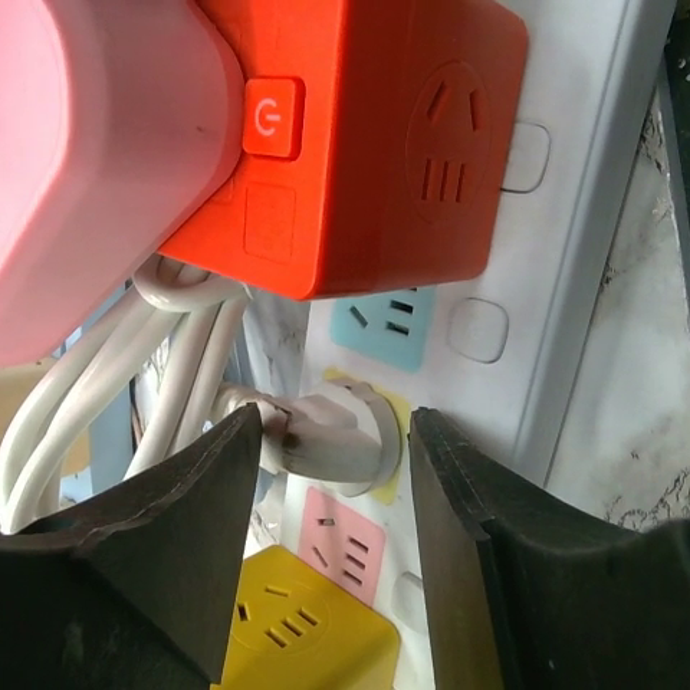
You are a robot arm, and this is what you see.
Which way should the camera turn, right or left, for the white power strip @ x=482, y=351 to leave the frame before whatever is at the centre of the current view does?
left
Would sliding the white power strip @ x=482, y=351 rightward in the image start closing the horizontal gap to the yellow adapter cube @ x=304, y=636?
no
